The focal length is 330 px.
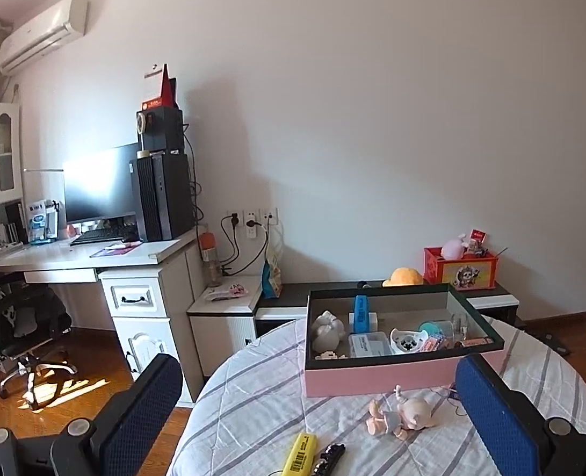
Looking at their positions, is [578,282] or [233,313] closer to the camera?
[233,313]

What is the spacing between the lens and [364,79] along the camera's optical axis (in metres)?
1.455

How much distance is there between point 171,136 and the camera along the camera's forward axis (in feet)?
4.525

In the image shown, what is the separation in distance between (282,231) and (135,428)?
5.173 feet

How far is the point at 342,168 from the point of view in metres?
1.555

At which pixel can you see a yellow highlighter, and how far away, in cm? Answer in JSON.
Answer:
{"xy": [297, 471], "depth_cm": 26.6}

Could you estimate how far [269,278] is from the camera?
58.66 inches

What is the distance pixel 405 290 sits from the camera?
1.985 feet

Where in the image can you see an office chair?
[1,304]

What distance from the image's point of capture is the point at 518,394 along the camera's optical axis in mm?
69

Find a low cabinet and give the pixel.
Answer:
(474, 296)

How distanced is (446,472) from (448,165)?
1.522m

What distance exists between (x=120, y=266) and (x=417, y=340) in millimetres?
1139

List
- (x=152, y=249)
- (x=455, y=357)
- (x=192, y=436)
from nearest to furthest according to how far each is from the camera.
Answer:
1. (x=192, y=436)
2. (x=455, y=357)
3. (x=152, y=249)

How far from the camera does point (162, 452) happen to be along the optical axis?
3.416 feet

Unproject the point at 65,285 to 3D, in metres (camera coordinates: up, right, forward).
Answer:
(-0.296, -1.609, 1.906)

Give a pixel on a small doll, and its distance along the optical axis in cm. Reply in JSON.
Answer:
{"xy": [401, 415], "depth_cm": 32.2}

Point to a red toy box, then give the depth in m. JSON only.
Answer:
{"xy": [461, 270], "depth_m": 1.378}

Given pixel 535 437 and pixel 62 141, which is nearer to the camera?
pixel 535 437

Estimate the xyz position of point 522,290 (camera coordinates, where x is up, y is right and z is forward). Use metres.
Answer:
(-0.288, 1.337, 1.578)

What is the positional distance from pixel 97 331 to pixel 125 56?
177.5 centimetres

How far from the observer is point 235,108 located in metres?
1.543
